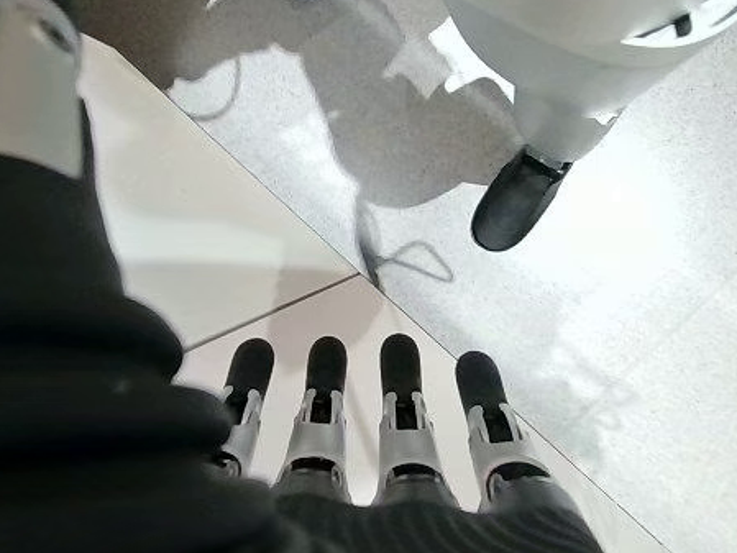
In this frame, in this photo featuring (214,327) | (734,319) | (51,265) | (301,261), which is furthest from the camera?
(734,319)

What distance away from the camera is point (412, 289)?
634mm

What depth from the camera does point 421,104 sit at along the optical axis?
0.617m

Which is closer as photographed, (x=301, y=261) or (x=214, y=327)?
(x=214, y=327)

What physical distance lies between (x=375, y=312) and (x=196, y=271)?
20.9 cm

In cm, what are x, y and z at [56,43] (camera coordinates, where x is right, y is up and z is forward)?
(-5.0, 3.7, 8.0)

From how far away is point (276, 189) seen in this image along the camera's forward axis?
0.653 meters

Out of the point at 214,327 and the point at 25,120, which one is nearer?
the point at 25,120

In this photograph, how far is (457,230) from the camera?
2.036ft

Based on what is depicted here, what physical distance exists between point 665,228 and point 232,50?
21.97 inches

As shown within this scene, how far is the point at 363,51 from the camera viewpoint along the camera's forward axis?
624mm

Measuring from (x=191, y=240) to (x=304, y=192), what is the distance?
0.329 metres

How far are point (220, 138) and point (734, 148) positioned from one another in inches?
23.08

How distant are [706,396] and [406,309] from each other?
33.1cm

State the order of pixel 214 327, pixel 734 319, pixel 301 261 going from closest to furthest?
pixel 214 327 < pixel 301 261 < pixel 734 319

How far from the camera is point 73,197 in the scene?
0.069 m

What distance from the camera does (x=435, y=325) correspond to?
2.074 ft

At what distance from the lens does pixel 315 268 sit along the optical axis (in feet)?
1.514

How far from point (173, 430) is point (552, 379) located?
61.0 cm

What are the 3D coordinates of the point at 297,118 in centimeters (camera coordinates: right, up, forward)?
(-9.0, 20.1, 64.4)

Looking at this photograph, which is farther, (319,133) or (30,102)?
(319,133)

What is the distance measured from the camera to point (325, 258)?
1.661 feet

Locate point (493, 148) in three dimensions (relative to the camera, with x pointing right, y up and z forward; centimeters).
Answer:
(14.6, 15.1, 60.6)
